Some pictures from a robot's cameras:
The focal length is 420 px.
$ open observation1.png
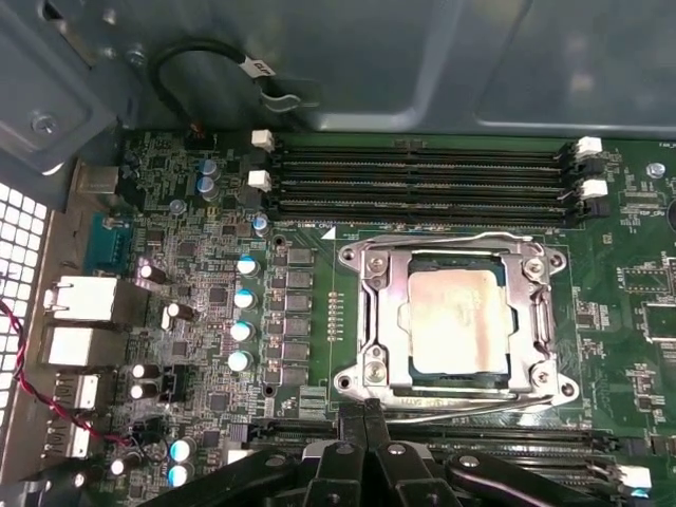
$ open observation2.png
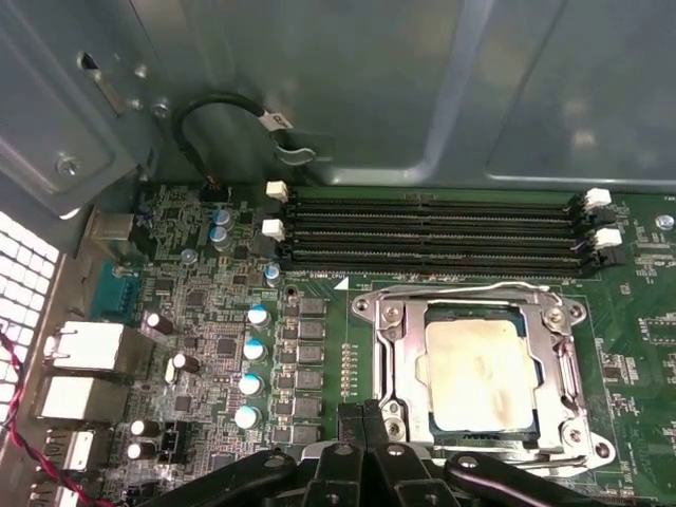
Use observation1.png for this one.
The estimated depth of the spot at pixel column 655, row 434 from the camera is 17.1 centimeters.
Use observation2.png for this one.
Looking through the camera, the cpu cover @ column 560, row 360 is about 17.0 centimeters away.
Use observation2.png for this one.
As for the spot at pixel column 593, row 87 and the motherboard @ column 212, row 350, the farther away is the motherboard @ column 212, row 350.
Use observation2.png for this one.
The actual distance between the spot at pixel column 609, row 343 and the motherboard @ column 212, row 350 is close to 17.1 centimeters.
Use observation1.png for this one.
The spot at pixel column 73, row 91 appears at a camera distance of 13.6 centimeters.
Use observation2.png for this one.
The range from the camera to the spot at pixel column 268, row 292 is 18.9 centimeters.
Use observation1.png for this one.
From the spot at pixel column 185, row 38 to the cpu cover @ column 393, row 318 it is 13.5 centimeters.
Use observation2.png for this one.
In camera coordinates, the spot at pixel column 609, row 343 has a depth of 17.8 centimeters.
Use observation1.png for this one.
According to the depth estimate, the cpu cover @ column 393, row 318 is 17.7 centimeters from the camera.
